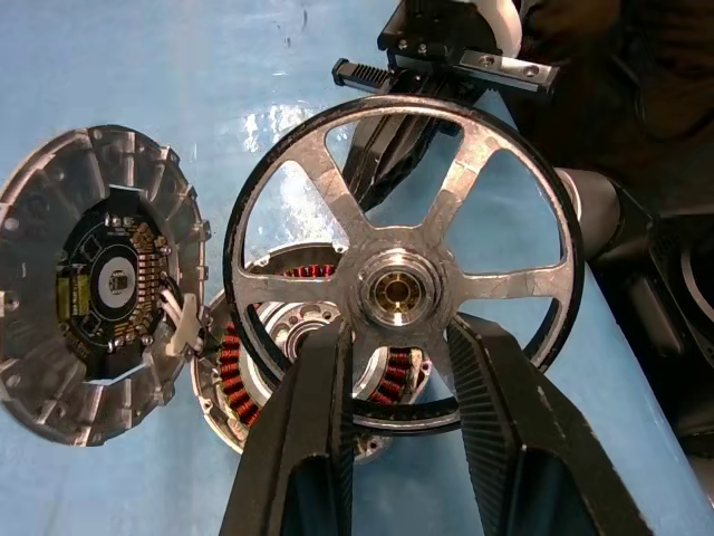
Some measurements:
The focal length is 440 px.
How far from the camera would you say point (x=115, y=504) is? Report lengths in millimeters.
Approx. 177 millimeters
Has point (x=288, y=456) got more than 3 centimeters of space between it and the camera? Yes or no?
Yes
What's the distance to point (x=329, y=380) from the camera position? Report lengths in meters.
Approx. 0.075 meters
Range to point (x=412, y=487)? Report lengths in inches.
Approx. 7.0 inches
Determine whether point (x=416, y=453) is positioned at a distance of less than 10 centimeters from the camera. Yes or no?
No
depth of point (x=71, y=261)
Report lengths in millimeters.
Approx. 115 millimeters
